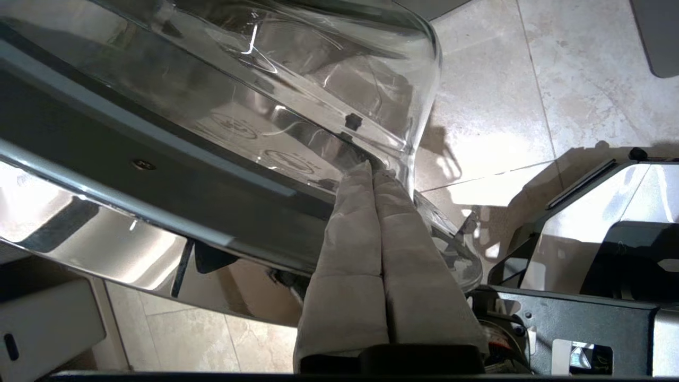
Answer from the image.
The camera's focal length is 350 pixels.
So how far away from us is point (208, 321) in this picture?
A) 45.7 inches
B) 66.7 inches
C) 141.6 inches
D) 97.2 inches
A

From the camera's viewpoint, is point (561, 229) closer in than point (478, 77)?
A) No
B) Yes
B

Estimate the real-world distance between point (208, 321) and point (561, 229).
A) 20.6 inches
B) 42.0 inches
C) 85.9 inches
B

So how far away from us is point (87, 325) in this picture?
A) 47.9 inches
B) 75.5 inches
A

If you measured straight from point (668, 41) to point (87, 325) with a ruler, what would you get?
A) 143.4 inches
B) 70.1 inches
B

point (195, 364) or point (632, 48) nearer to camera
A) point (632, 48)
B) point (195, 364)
A

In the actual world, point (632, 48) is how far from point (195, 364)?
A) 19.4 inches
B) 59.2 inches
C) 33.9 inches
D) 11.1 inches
B

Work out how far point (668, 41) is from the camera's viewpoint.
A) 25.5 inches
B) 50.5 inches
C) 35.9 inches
A

